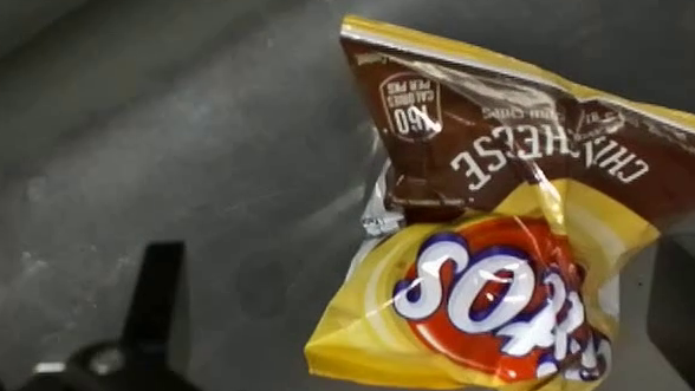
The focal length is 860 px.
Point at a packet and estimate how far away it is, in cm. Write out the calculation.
Pixel: (546, 171)
Endpoints: (493, 388), (553, 75)
Apparent size = sqrt((553 - 493)^2 + (388 - 75)^2) = 319 px
Physical size: about 9.3 cm
Depth = focal length * physical size / apparent size = 860 * 9.3 / 319 = 25.1 cm
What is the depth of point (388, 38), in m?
0.26
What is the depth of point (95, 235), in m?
0.30
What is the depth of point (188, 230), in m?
0.30
